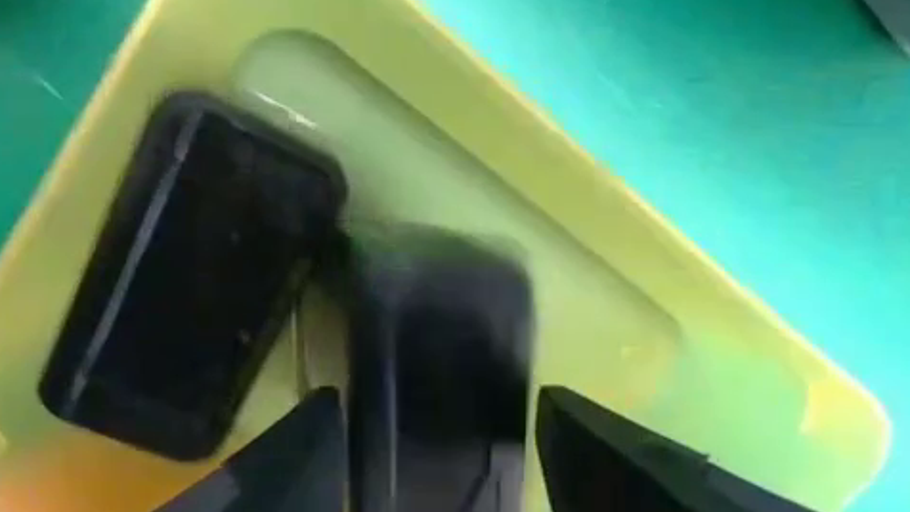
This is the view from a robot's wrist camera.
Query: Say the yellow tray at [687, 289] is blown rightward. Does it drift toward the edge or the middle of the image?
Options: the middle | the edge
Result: the edge
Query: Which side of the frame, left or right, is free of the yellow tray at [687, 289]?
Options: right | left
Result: left
